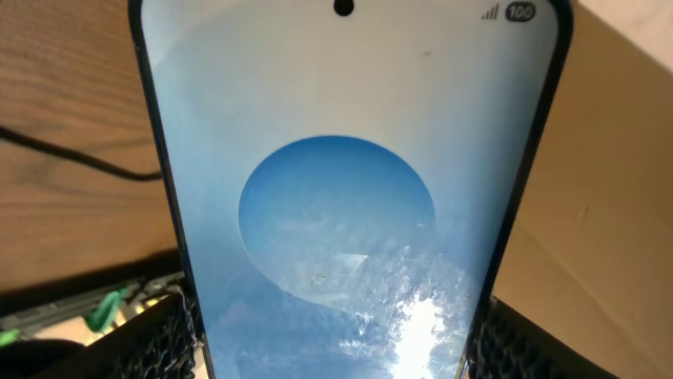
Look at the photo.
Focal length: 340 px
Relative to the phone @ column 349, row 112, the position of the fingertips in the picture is lower.
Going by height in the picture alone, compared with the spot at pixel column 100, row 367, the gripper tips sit higher.
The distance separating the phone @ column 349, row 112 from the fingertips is 0.057 m.
